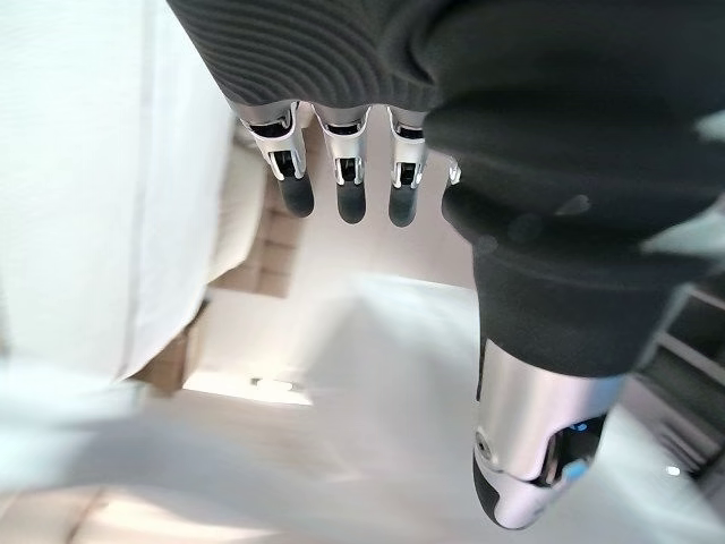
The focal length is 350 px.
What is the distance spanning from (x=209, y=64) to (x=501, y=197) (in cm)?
7.5

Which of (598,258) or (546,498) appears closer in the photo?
(598,258)

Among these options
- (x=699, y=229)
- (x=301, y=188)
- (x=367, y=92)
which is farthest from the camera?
(x=301, y=188)

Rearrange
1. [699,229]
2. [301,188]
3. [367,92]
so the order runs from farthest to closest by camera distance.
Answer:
[301,188], [367,92], [699,229]

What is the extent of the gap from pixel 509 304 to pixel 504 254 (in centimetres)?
1.1

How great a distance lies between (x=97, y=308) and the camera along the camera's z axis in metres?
0.796

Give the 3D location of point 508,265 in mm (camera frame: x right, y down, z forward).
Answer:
(23, -5, 63)

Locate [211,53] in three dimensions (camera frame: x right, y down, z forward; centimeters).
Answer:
(-3.7, -5.3, 7.8)

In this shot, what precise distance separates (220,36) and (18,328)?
29.94 inches

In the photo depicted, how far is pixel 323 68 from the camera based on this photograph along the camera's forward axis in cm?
7.3

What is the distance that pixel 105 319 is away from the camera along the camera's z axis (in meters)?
0.842

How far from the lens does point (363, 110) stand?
129 millimetres

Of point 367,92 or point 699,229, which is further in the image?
point 367,92

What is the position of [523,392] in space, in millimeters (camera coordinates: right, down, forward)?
(30, 21, 73)

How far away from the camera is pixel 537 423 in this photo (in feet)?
0.245

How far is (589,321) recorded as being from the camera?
0.200 feet

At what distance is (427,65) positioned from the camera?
0.194 feet

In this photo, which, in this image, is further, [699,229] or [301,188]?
[301,188]

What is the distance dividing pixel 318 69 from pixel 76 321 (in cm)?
90.7

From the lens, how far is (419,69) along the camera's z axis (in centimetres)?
6.3

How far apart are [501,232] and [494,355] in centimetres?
2.9

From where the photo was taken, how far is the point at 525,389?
7.3 centimetres

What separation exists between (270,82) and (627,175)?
0.076 meters
